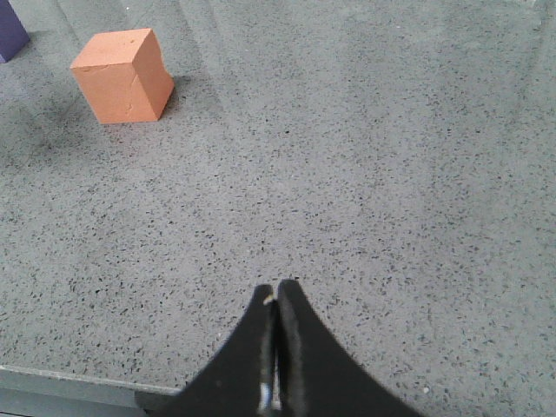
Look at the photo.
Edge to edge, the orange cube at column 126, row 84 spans 8 centimetres.
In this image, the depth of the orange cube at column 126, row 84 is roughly 38 centimetres.
